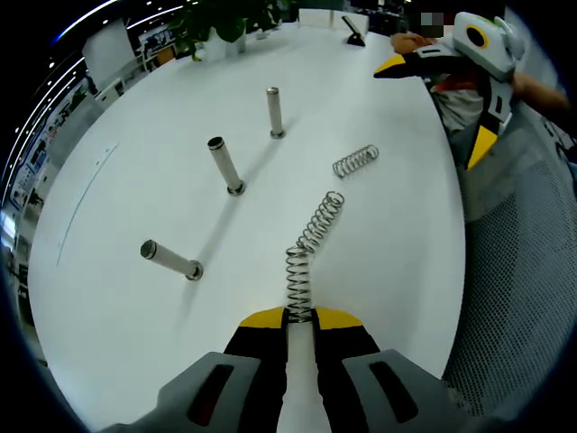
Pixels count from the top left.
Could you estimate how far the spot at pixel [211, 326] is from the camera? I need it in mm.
117 mm
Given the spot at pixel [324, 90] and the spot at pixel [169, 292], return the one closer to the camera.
the spot at pixel [169, 292]
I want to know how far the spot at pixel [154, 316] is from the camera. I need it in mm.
116 mm
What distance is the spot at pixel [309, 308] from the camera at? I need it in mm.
122 mm
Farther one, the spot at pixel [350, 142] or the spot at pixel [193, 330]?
the spot at pixel [350, 142]
